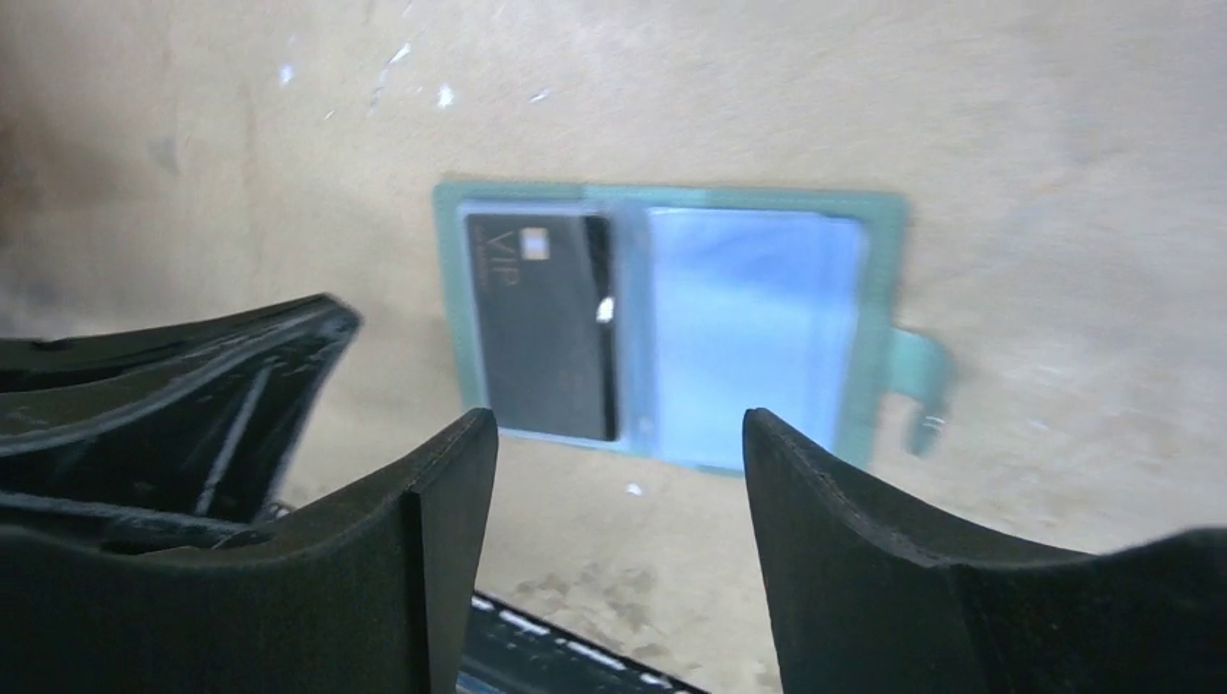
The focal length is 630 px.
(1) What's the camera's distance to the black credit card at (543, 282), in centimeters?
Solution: approx. 23.0 cm
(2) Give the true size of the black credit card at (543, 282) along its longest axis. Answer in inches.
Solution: approx. 3.4 in
